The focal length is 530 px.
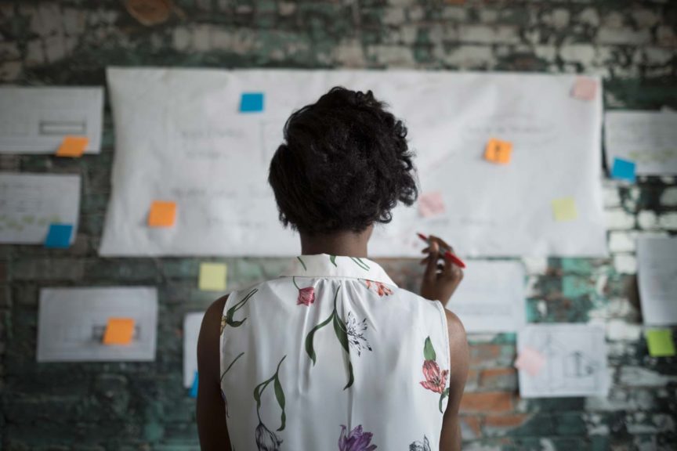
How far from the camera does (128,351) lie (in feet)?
6.06

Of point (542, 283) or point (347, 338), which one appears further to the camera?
point (542, 283)

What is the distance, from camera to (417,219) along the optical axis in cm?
193

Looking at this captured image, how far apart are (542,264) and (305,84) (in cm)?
110

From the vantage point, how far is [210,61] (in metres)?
1.93

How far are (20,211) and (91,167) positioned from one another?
0.94 ft

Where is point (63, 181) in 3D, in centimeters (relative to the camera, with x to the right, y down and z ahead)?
(-98, -16, 189)

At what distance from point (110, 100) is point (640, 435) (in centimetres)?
228

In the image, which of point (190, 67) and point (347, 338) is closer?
point (347, 338)

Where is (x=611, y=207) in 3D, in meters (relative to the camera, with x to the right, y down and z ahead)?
(1.03, -0.07, 2.00)

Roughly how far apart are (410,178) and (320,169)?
8.0 inches

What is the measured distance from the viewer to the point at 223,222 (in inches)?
74.1

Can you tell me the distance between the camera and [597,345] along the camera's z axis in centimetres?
195

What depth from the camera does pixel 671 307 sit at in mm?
1980

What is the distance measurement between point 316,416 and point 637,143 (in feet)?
5.72

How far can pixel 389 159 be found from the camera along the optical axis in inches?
38.4

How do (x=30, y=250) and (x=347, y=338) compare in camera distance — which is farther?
(x=30, y=250)

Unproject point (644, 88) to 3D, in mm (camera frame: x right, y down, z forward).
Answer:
(1172, -527, 2029)

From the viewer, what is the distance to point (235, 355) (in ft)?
3.06

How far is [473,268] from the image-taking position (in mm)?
1932

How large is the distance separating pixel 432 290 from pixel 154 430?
107 cm
